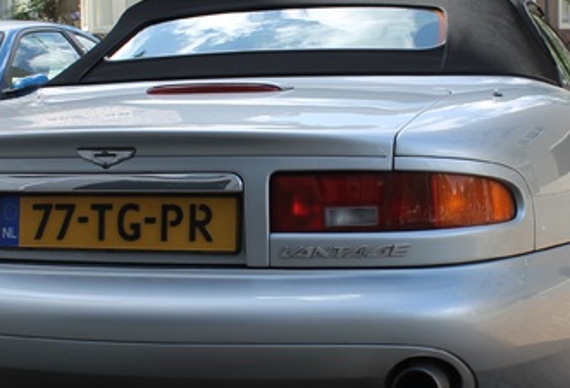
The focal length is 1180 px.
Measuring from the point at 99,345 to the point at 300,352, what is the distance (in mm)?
496

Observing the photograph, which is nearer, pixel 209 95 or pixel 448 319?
pixel 448 319

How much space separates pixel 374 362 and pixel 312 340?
0.15 meters

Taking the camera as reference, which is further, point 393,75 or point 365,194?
point 393,75

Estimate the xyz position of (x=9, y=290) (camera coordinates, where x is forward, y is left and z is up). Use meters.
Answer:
(2.94, 0.69, -0.24)

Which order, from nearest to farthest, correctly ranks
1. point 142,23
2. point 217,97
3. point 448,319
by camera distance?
1. point 448,319
2. point 217,97
3. point 142,23

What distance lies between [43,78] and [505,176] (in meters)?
4.19

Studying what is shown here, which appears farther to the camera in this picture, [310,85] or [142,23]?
[142,23]

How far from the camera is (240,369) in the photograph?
2745 millimetres

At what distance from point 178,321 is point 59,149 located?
563mm

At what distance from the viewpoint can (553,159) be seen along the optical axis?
3.08 meters

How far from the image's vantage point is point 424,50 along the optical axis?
3818mm

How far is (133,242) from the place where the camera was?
2909 millimetres

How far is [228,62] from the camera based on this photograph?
3.94 m

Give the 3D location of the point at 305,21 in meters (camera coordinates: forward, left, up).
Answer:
(4.10, -0.07, 0.60)

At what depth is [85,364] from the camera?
9.36 feet

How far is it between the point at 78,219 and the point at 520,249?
1100mm

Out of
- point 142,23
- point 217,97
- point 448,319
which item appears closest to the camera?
point 448,319

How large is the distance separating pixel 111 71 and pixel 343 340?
186 centimetres

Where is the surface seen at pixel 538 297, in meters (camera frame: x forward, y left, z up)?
(2.84, -0.61, -0.25)

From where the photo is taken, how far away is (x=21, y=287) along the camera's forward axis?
294cm

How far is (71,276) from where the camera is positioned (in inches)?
115

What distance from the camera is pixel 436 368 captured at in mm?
2713
